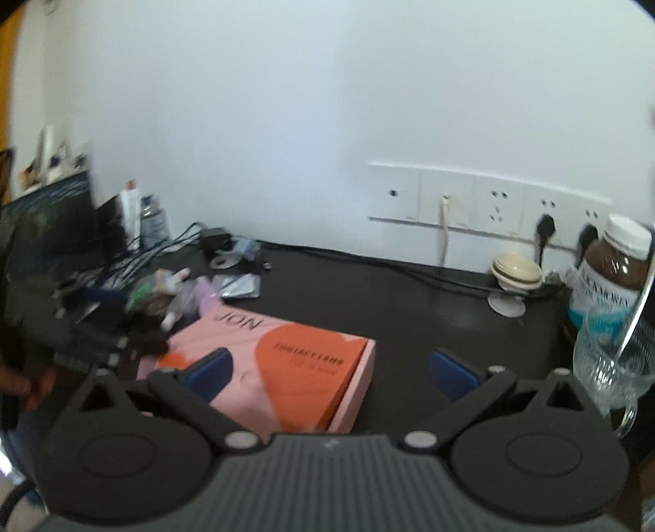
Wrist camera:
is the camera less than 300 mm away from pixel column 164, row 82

no

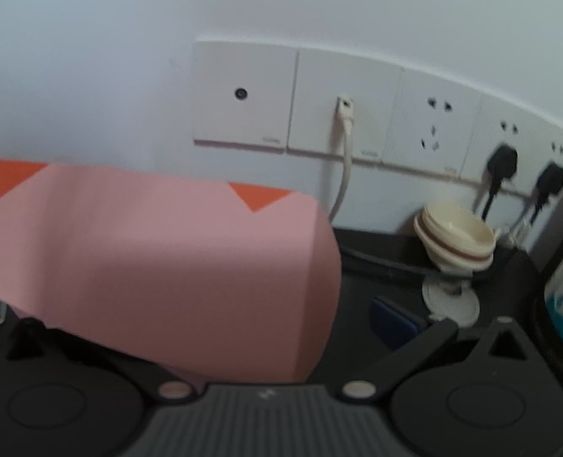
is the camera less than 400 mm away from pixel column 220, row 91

yes

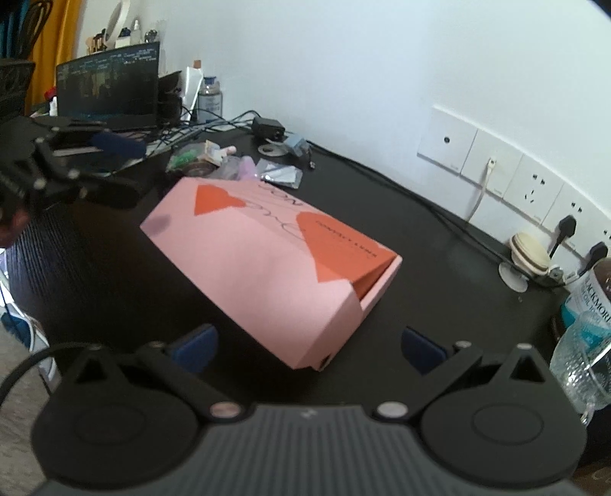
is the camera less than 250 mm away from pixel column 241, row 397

yes

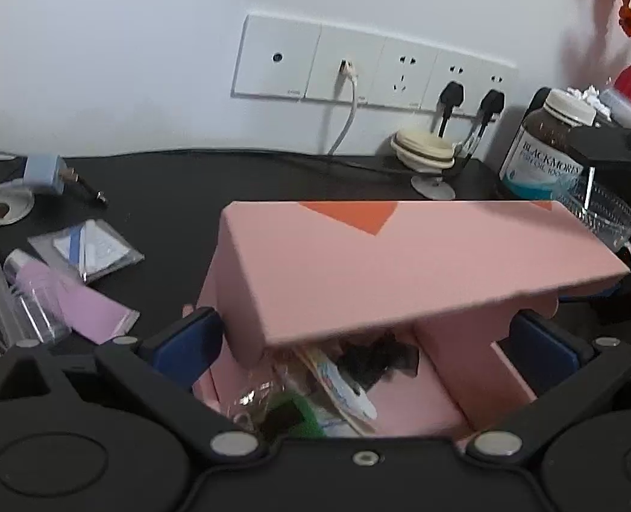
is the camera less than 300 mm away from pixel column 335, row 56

no

